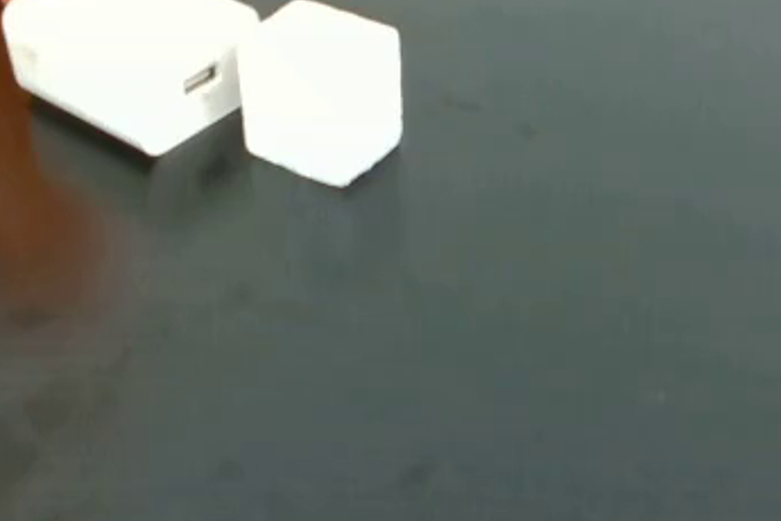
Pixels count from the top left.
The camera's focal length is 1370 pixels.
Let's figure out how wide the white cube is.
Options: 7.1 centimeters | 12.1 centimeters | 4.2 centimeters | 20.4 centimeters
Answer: 4.2 centimeters
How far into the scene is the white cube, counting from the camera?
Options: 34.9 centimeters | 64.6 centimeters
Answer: 34.9 centimeters
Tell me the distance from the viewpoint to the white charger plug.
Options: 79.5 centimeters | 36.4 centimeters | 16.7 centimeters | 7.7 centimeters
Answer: 36.4 centimeters
